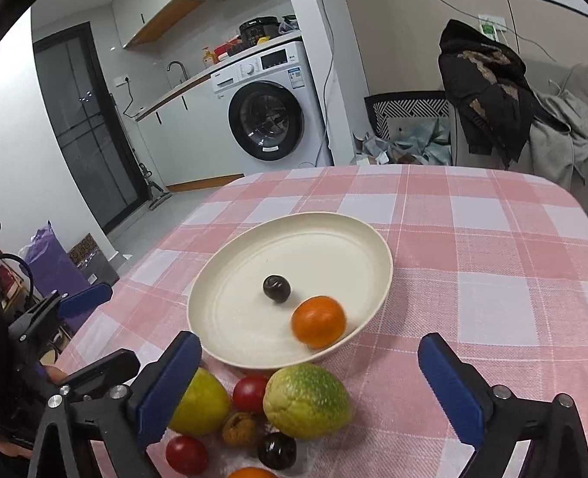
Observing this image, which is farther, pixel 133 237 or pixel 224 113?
pixel 133 237

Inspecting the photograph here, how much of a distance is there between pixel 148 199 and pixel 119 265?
103.0 cm

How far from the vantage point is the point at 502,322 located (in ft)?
0.499

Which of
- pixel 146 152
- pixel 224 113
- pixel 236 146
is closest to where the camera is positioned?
pixel 224 113

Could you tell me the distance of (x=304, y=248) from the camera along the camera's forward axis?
0.291 m

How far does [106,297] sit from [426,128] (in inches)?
68.84

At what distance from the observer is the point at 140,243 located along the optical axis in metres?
1.700

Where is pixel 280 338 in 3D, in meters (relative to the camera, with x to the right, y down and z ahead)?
(-0.011, 0.081, 0.206)

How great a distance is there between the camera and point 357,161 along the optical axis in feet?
4.180

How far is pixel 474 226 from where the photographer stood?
0.819 feet

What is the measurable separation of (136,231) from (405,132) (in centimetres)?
215.6

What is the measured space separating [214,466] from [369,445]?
0.109 meters

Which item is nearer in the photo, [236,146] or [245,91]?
[245,91]

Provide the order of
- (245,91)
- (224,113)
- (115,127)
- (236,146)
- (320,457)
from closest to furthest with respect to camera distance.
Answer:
(320,457), (245,91), (224,113), (236,146), (115,127)

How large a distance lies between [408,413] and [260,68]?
146.5 cm

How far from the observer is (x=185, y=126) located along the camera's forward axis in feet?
5.837

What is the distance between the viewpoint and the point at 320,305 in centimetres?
18.0

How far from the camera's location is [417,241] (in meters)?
0.258

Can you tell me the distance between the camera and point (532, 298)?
0.505ft

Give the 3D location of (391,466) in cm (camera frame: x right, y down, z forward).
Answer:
(5.6, 13.2, 10.4)

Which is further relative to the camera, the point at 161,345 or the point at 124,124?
the point at 124,124

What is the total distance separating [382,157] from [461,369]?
126.3 cm

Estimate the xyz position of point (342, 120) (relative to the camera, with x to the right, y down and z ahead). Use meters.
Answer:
(0.237, -0.600, 1.223)
